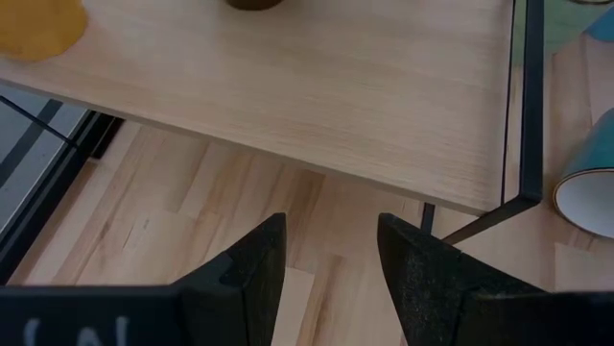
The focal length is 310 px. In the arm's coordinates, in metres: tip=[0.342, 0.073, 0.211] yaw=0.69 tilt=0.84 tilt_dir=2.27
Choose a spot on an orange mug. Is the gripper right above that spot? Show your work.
Orange mug: pixel (43, 24)
Spot straight below the gripper: (323, 301)
Error right in the picture ~ -0.200 m
Error up in the picture ~ 0.163 m
Picture right, in the arm's axes = (cos(yaw), sin(yaw)) = (cos(0.69), sin(0.69)) = (0.771, 0.637)
Picture up, in the arm's axes = (-sin(yaw), cos(yaw)) = (-0.637, 0.771)
Move = error right * picture right + error up * picture up = -0.200 * (0.771, 0.637) + 0.163 * (-0.637, 0.771) = (-0.258, -0.002) m
Goal = tip + move = (0.342, 0.073) + (-0.258, -0.002) = (0.084, 0.071) m
Length of the move = sqrt((-0.258)**2 + (-0.002)**2) = 0.258 m
Lined up (within 0.02 m)? 0.258 >= 0.02, so no
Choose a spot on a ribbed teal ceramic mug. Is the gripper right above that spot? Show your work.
Ribbed teal ceramic mug: pixel (585, 187)
Spot straight below the gripper: (323, 301)
Error right in the picture ~ 0.258 m
Error up in the picture ~ 0.096 m
Picture right, in the arm's axes = (cos(yaw), sin(yaw)) = (cos(0.69), sin(0.69)) = (0.771, 0.637)
Picture up, in the arm's axes = (-sin(yaw), cos(yaw)) = (-0.637, 0.771)
Move = error right * picture right + error up * picture up = 0.258 * (0.771, 0.637) + 0.096 * (-0.637, 0.771) = (0.138, 0.238) m
Goal = tip + move = (0.342, 0.073) + (0.138, 0.238) = (0.480, 0.311) m
Length of the move = sqrt(0.138**2 + 0.238**2) = 0.275 m
Lined up (within 0.02 m)? 0.275 >= 0.02, so no
